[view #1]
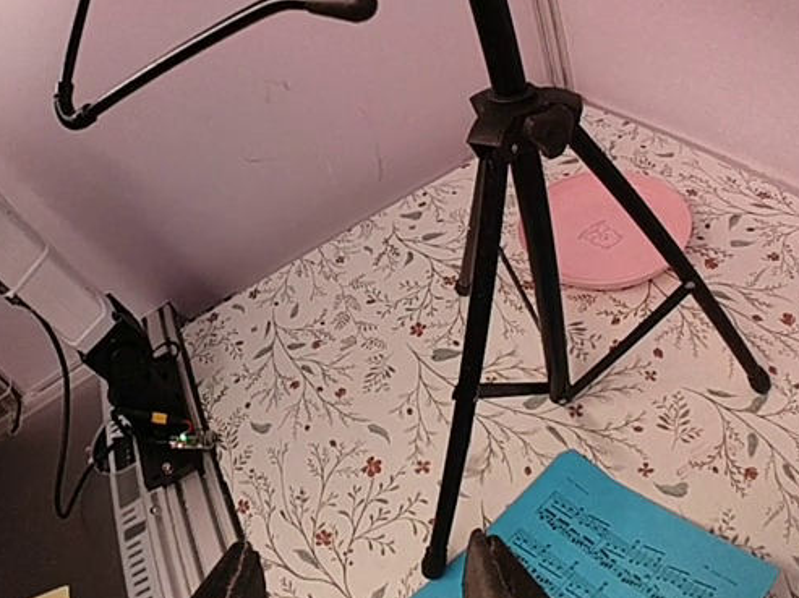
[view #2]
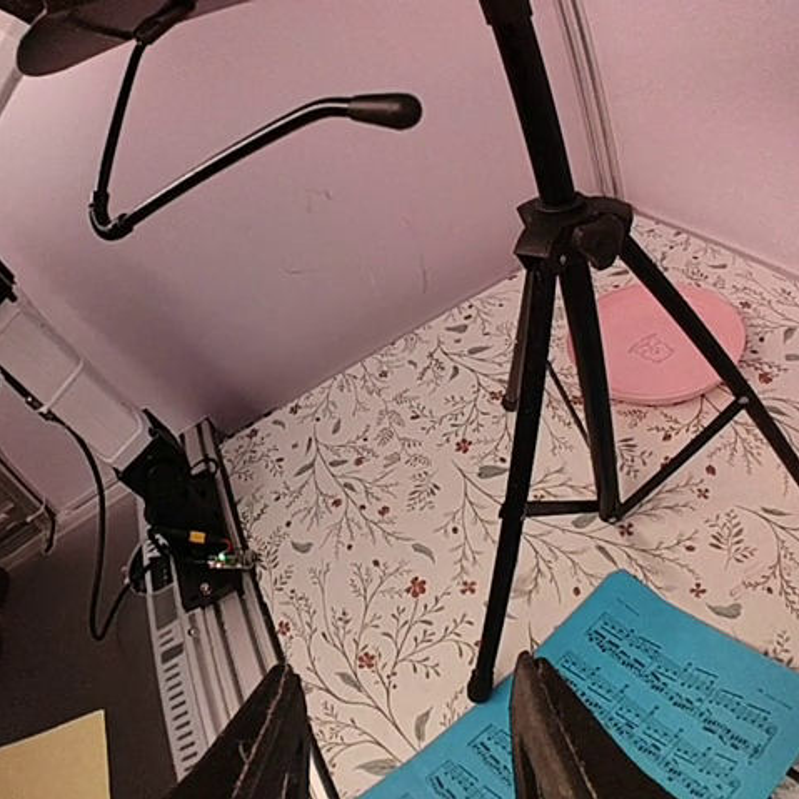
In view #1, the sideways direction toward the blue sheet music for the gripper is right.
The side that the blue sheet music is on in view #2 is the right.
